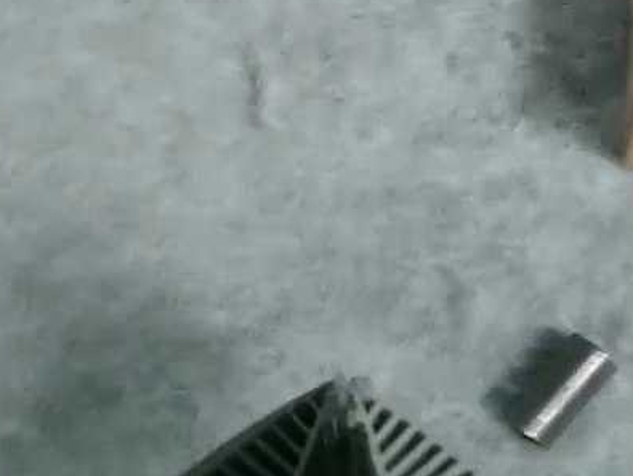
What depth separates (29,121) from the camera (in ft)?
1.008

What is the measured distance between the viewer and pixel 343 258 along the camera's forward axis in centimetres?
24.9

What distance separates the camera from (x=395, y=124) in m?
0.260

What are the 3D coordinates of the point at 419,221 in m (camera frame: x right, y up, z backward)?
(0.035, 0.006, -0.245)

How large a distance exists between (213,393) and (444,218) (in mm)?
98

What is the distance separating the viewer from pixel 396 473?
10.0cm

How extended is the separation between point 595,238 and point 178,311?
0.474 ft

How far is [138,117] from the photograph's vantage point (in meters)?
0.293

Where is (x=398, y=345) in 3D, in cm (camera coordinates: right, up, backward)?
(2.7, -3.5, -23.3)

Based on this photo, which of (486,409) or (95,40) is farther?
(95,40)

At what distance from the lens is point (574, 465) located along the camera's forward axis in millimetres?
207

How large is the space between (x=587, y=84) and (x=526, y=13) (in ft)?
0.118

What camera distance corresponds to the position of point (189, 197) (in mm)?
274

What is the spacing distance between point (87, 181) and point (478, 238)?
0.500 ft

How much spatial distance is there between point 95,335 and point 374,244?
107mm

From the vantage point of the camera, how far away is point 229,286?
0.845 feet

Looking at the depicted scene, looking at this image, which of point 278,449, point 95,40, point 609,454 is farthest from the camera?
point 95,40

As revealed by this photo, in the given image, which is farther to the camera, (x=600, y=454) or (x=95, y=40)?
(x=95, y=40)

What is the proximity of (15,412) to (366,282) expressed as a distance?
13.5cm

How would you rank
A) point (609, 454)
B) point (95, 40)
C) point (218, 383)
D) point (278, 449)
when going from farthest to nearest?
1. point (95, 40)
2. point (218, 383)
3. point (609, 454)
4. point (278, 449)

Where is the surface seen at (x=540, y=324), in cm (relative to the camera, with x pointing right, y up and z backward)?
(7.1, -2.7, -22.3)

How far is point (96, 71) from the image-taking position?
1.004 ft

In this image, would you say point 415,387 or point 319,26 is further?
point 319,26
